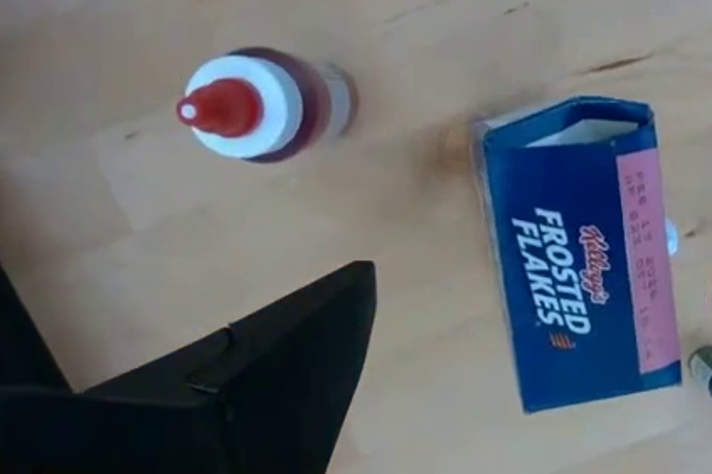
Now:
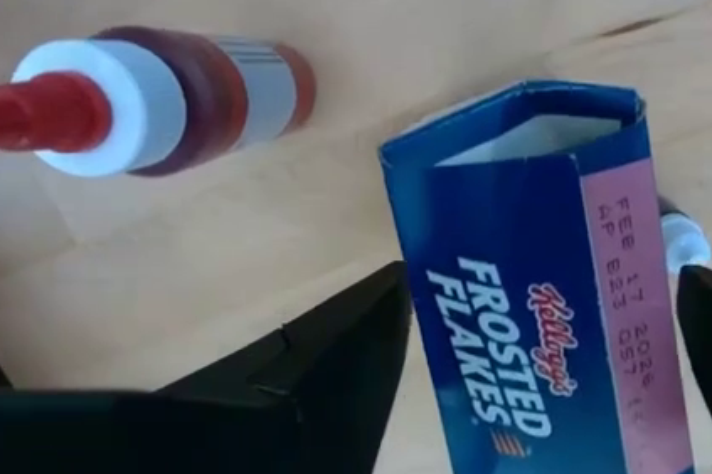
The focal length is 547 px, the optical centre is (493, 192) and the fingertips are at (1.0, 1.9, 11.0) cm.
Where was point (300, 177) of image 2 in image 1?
[340, 175]
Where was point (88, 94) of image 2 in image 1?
[252, 96]
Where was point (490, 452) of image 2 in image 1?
[547, 346]
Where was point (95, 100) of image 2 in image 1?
[256, 100]
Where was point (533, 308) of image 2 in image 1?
[583, 242]
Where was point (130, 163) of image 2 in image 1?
[269, 148]
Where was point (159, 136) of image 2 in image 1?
[288, 129]
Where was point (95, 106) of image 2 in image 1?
[256, 104]
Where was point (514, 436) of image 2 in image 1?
[565, 333]
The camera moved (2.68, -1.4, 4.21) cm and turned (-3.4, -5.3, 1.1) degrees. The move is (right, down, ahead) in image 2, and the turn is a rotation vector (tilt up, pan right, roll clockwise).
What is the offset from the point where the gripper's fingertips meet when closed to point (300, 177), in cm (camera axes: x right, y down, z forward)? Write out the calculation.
Match in image 1: (340, 175)
Lens distortion: small
Without the rotation = (340, 175) rotated by (3.4, 5.3, -1.1) degrees = (392, 146)
Parallax in x = 392 − 300 = 92 px
Pixels from centre = 392 − 493 = -101 px
Depth = (focal length × move right − pixels from centre × move ahead) ÷ parallax = (547 × 2.68 − (-101) × 4.21) ÷ 92 = (1465.96 − (-425.21)) ÷ 92 = 1891.17 ÷ 92 = 20.6 cm
Right of the camera = (x − centre x) × depth ÷ focal length = (300 − 493) × 20.6 ÷ 547 = -7.3 cm
Down from the camera = (y − centre y) × depth ÷ focal length = (177 − 192) × 20.6 ÷ 547 = -0.6 cm
Offset = (right, down, depth) − fingertips = (-7.3, -0.6, 20.6) − (1.0, 1.9, 11.0) = (-8.3, -2.5, 9.6) cm
Between the fingers? no
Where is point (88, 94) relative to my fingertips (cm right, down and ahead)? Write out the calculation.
Match in image 1: (252, 96)
Lens distortion: small
Without the rotation = (252, 96) rotated by (3.4, 5.3, -1.1) degrees = (306, 70)
Parallax in x = 306 − 88 = 218 px
Pixels from centre = 306 − 493 = -187 px
Depth = (focal length × move right − pixels from centre × move ahead) ÷ parallax = (547 × 2.68 − (-187) × 4.21) ÷ 218 = (1465.96 − (-787.27)) ÷ 218 = 2253.23 ÷ 218 = 10.3 cm
Right of the camera = (x − centre x) × depth ÷ focal length = (88 − 493) × 10.3 ÷ 547 = -7.6 cm
Down from the camera = (y − centre y) × depth ÷ focal length = (94 − 192) × 10.3 ÷ 547 = -1.8 cm
Offset = (right, down, depth) − fingertips = (-7.6, -1.8, 10.3) − (1.0, 1.9, 11.0) = (-8.6, -3.7, -0.7) cm
Between the fingers? no
